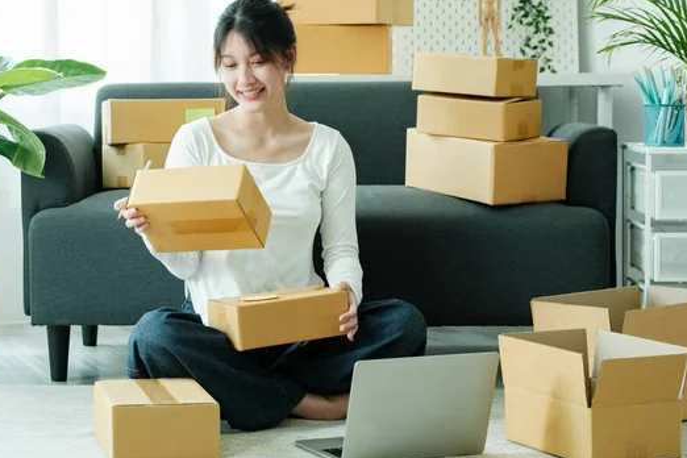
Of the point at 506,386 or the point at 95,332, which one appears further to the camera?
the point at 95,332

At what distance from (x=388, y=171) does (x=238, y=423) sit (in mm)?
1848

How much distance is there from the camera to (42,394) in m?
4.58

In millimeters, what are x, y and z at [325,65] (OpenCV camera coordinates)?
(-52, -483, 5883)

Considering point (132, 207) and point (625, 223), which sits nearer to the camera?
point (132, 207)

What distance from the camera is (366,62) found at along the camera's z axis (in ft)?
19.4

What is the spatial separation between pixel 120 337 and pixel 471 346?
111 cm

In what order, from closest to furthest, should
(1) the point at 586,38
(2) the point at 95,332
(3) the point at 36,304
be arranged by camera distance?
(3) the point at 36,304 → (2) the point at 95,332 → (1) the point at 586,38

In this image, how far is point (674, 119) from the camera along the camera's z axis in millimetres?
4881

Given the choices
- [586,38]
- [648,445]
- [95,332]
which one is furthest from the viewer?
[586,38]

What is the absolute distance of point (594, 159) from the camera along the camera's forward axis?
5015mm

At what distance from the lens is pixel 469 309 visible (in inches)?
191

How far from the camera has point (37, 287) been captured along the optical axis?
4.79 metres

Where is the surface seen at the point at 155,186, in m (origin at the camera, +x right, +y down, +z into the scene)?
(-0.35, -0.08, 3.77)

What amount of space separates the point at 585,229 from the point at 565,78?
1666mm

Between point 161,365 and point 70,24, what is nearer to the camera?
point 161,365

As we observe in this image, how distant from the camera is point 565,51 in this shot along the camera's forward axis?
711 cm

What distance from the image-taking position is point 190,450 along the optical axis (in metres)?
3.60

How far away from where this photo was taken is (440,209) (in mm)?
4860

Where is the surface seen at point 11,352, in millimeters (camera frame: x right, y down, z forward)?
(-959, 355, 5761)

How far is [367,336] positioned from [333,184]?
0.34 metres

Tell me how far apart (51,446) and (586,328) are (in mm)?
1115

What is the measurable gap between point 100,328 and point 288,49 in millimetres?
2466
